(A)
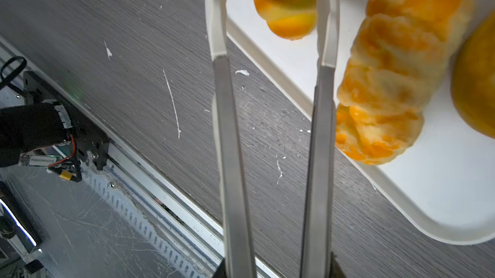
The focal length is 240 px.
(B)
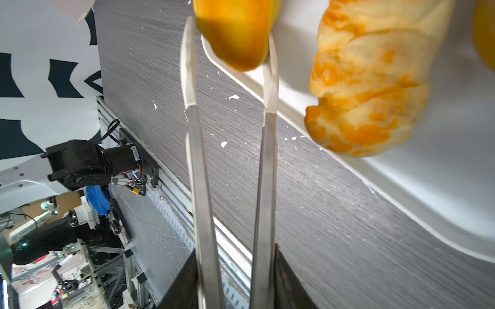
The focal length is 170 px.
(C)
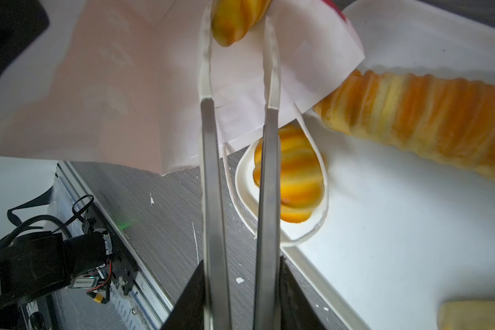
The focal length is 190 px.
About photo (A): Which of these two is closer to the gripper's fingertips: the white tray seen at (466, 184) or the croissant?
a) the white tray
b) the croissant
b
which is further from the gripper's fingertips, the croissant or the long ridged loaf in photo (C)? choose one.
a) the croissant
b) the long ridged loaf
b
